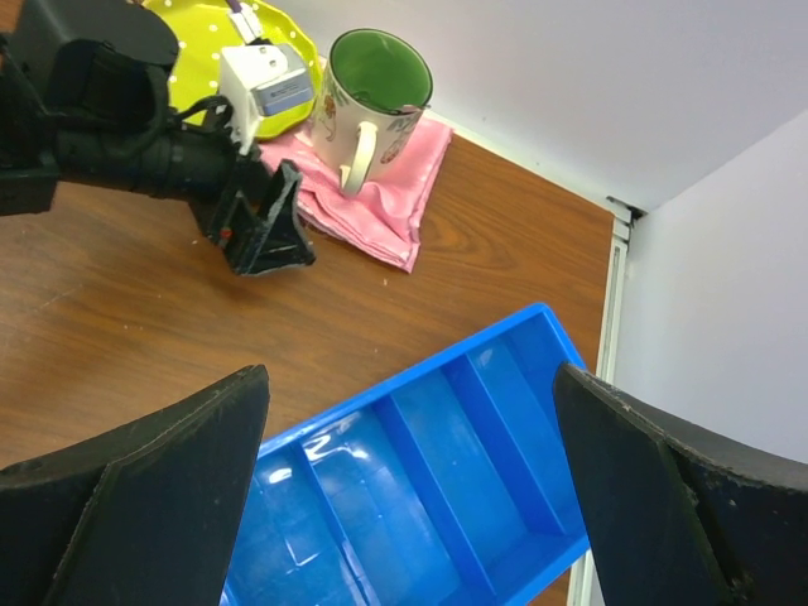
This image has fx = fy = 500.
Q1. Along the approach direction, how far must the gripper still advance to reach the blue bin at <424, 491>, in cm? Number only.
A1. 7.3

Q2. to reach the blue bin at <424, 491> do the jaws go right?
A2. Yes

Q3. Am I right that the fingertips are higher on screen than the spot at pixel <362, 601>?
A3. Yes

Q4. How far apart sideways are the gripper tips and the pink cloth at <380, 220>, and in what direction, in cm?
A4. left 3.4

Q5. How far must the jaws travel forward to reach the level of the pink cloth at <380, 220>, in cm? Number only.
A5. 32.2

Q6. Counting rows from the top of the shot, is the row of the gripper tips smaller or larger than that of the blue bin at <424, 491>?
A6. Smaller

